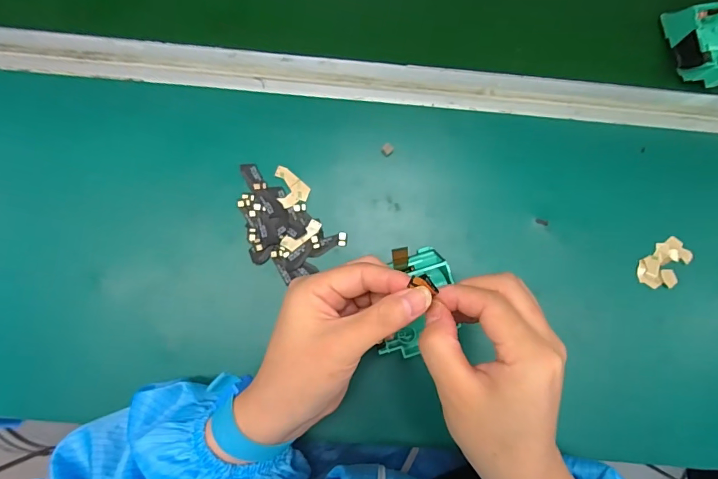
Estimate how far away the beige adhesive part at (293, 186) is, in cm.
37.7
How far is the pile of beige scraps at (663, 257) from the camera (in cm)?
38.3
